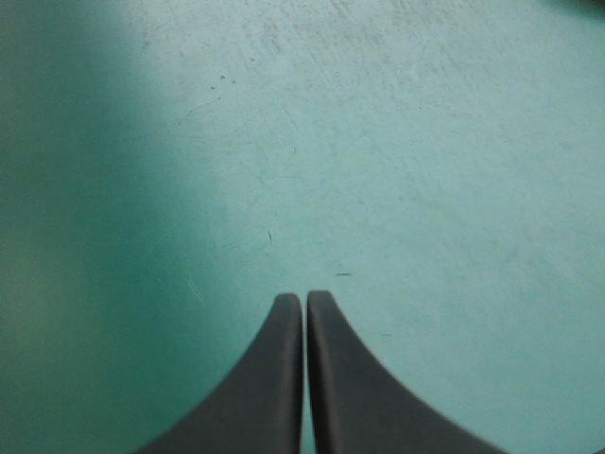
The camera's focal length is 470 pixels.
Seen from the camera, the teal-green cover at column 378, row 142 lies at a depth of 0.327 meters.
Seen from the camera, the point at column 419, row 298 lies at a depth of 0.267 meters.
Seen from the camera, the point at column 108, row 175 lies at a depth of 0.322 meters.
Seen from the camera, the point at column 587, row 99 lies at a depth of 0.341 meters.
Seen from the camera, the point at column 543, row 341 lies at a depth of 0.252 meters.
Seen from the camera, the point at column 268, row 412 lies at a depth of 0.068 meters.
